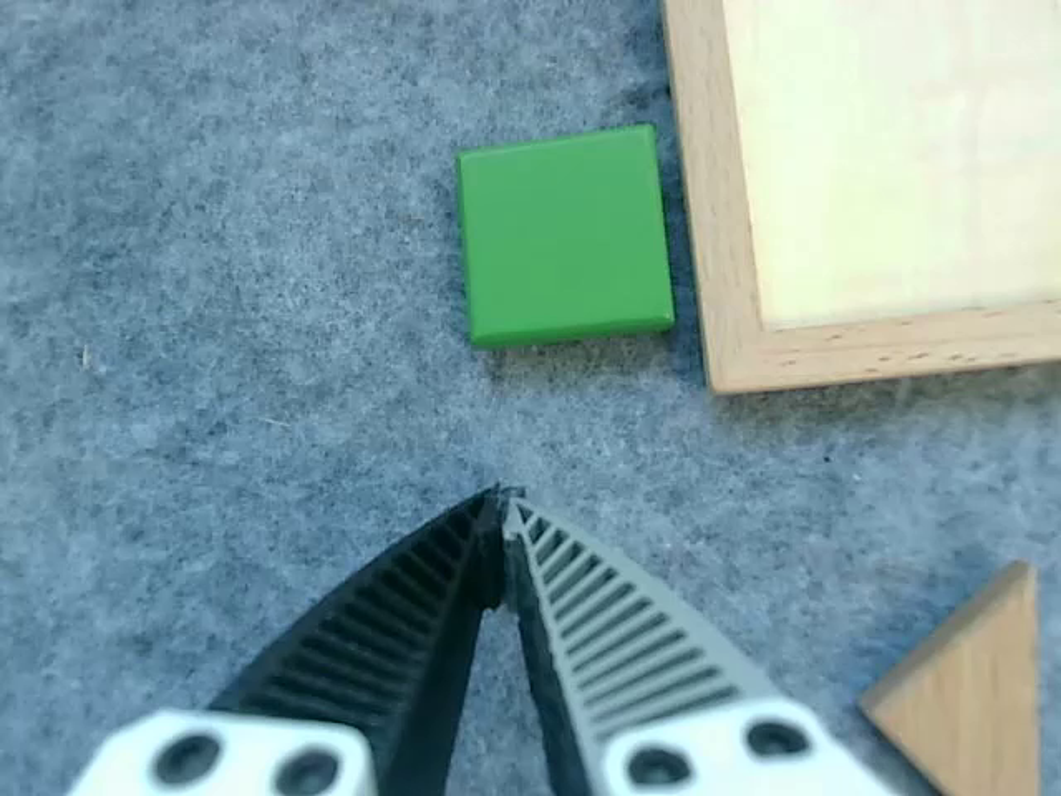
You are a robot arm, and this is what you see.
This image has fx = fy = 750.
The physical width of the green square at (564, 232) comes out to three centimetres.
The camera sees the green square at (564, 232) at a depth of twelve centimetres.
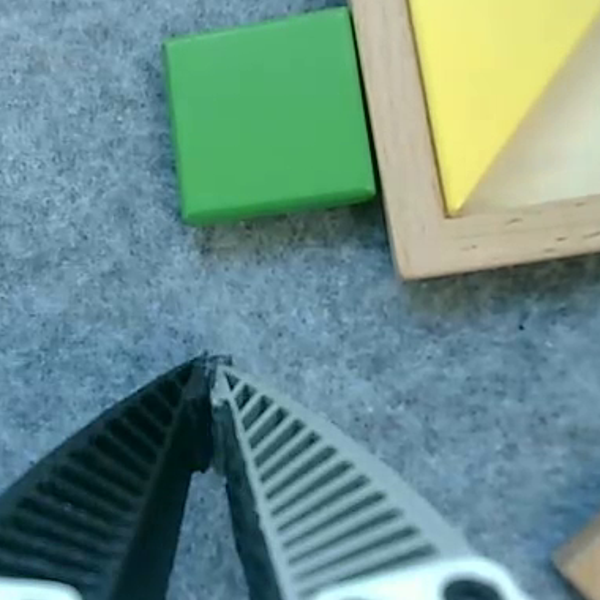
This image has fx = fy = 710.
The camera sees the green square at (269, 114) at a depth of twelve centimetres.
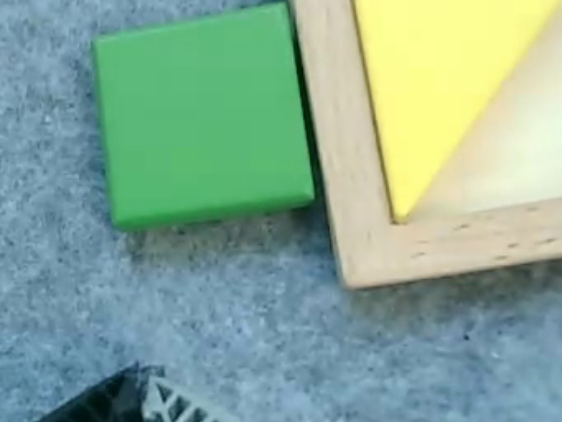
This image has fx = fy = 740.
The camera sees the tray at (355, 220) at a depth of twelve centimetres.
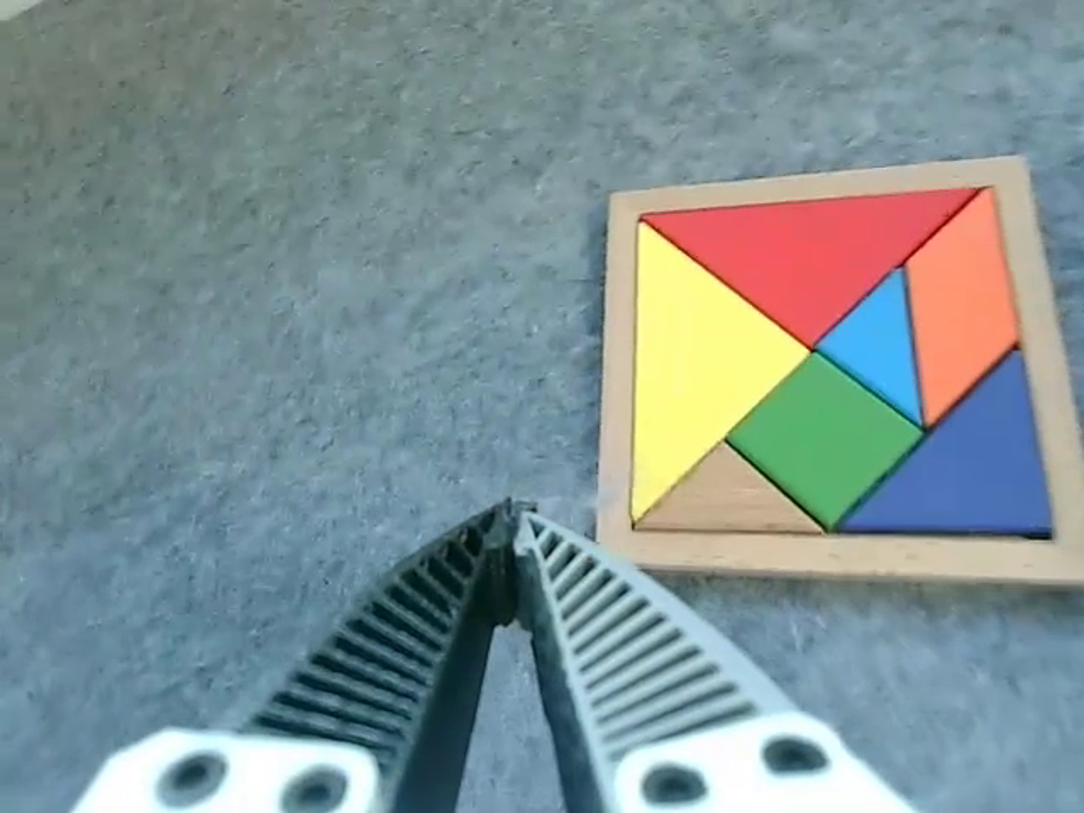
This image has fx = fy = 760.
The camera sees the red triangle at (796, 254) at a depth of twenty-two centimetres.
